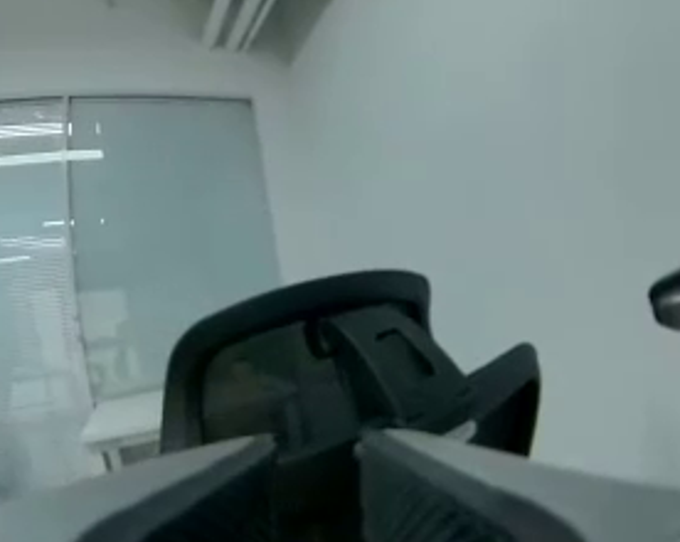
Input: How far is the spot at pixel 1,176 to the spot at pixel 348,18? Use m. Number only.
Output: 1.92
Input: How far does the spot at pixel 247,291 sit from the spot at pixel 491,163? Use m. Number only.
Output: 1.37
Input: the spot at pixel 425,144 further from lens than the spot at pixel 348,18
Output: No
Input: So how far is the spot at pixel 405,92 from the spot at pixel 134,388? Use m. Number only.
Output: 1.84
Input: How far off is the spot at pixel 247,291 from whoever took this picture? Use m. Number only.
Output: 1.98
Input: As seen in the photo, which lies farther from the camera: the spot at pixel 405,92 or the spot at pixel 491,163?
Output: spot at pixel 405,92
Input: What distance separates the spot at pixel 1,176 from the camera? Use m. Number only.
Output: 1.37
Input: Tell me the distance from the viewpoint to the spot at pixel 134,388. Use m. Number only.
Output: 1.62
